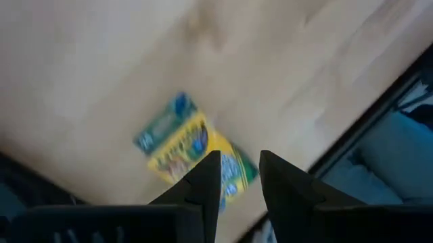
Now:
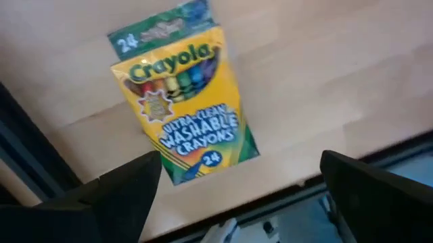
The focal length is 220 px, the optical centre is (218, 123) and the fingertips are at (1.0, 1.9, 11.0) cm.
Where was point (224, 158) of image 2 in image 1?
[238, 186]
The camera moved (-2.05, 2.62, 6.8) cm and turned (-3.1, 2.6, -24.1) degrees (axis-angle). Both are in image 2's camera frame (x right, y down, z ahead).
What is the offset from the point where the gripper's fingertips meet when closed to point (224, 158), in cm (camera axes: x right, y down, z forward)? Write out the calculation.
In image 1: (238, 186)
Lens distortion: small
With the camera's turn undone = (238, 186) rotated by (3.1, -2.6, 24.1) degrees = (203, 174)
Parallax in x = 203 - 224 = -21 px
Pixels from centre = 203 - 218 = -15 px
Depth = (focal length * move right - pixels from centre * move ahead) / parallax = (220 * (-2.05) - (-15) * 6.8) / (-21) = (-451 - (-102)) / (-21) = -349 / (-21) = 16.6 cm
Right of the camera = (x - centre x) * depth / focal length = (224 - 218) * 16.6 / 220 = 0.5 cm
Down from the camera = (y - centre y) * depth / focal length = (158 - 123) * 16.6 / 220 = 2.6 cm
Offset = (right, down, depth) - fingertips = (0.5, 2.6, 16.6) - (1.0, 1.9, 11.0) = (-0.5, 0.7, 5.6) cm
Between the fingers? no
